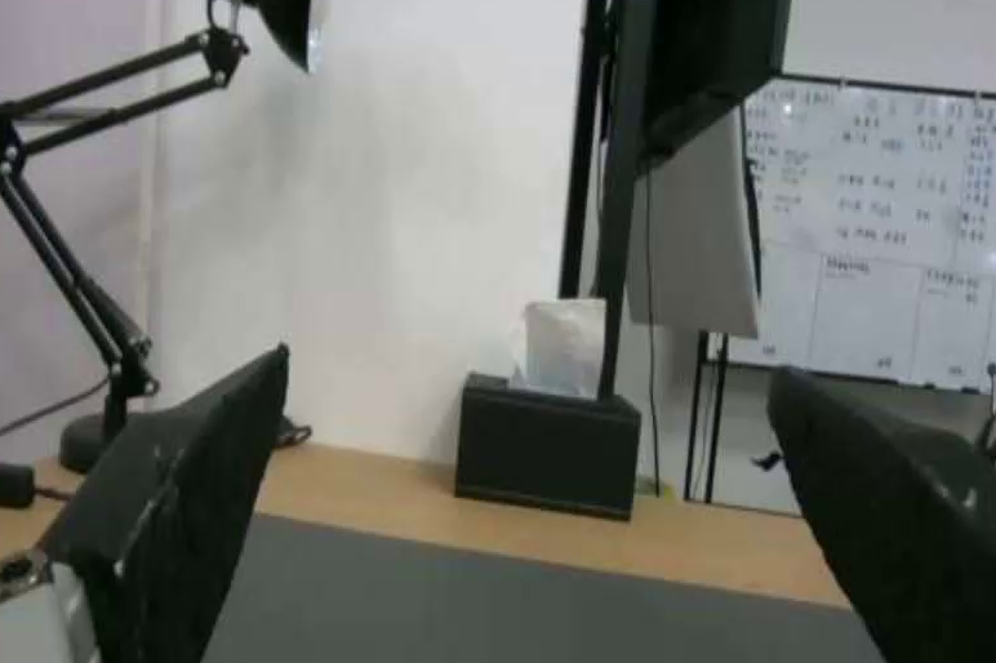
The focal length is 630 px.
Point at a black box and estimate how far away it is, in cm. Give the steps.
Pixel: (532, 450)
Edges: (459, 434), (636, 459)
Span in pixels = √((636 - 459)² + (459 - 434)²) = 179 px
Actual span ≈ 19.7 cm
Depth = focal length × actual span / span in pixels = 630 × 19.7 / 179 = 69.3 cm
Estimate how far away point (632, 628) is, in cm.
46.6
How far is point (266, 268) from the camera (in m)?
0.820
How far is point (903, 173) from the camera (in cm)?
267.5
